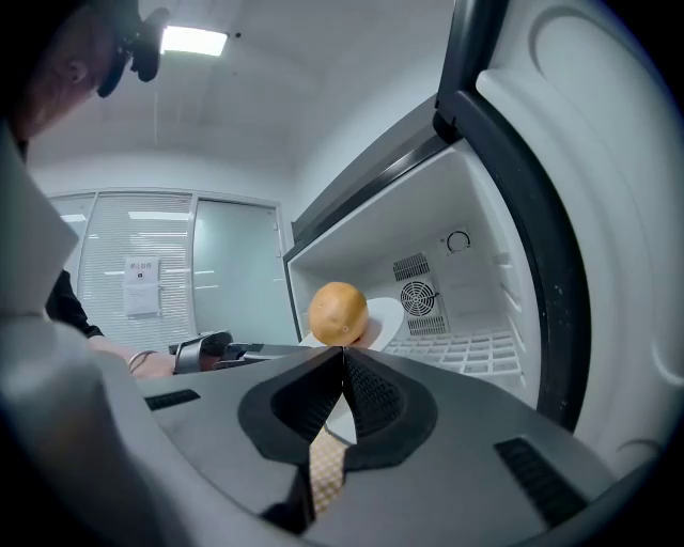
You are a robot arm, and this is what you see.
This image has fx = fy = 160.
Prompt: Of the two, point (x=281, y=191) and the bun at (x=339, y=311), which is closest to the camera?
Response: The bun at (x=339, y=311).

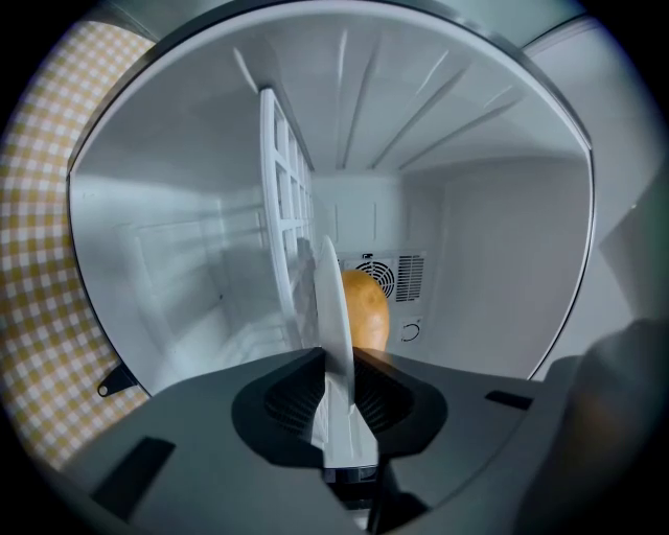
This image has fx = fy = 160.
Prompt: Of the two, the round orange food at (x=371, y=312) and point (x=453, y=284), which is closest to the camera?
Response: The round orange food at (x=371, y=312).

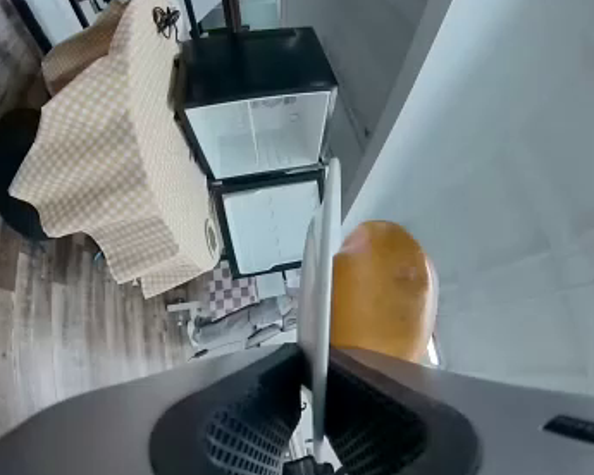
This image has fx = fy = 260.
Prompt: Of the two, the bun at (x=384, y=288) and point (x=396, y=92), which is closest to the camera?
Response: The bun at (x=384, y=288).

